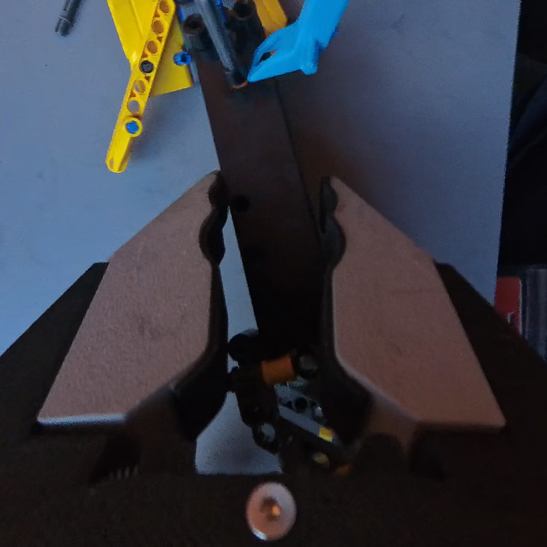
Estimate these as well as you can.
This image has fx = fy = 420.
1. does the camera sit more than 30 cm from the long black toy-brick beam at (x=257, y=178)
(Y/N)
N
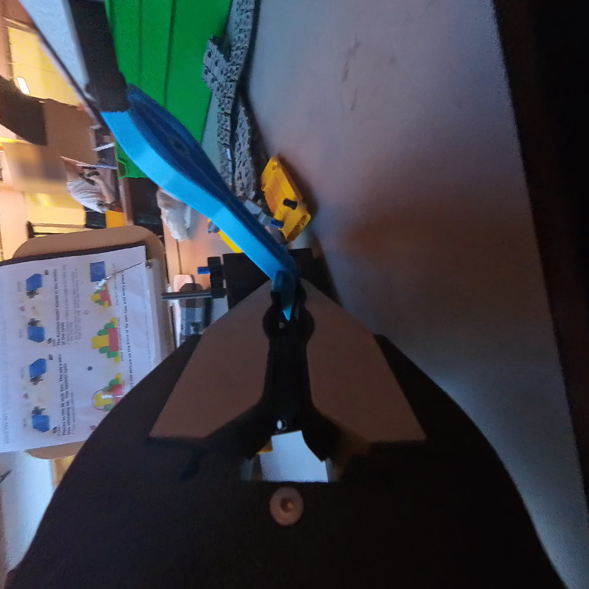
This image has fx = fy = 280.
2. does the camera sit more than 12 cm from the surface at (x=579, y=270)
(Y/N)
N
